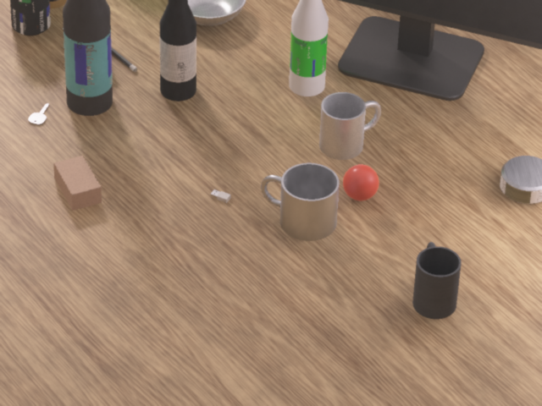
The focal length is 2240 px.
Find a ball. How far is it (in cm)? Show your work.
Location: (361, 183)
Opposite edges: (343, 182), (378, 182)
Size in the image = 378 - 343 = 35 px
Physical size ≈ 5.4 cm
Distance = focal length · physical size / size in the image = 2240 · 5.4 / 35 = 345.6 cm
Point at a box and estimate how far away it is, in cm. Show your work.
Location: (77, 183)
Opposite edges: (61, 191), (92, 174)
Size in the image = √((92 - 61)² + (191 - 174)²) = 35 px
Physical size ≈ 5.6 cm
Distance = focal length · physical size / size in the image = 2240 · 5.6 / 35 = 358.4 cm
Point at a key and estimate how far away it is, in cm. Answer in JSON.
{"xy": [38, 117], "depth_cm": 364.4}
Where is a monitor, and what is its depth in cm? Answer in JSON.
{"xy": [430, 50], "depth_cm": 378.4}
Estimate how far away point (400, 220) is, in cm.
348.3
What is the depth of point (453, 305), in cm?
331.9
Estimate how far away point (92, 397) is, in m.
3.184
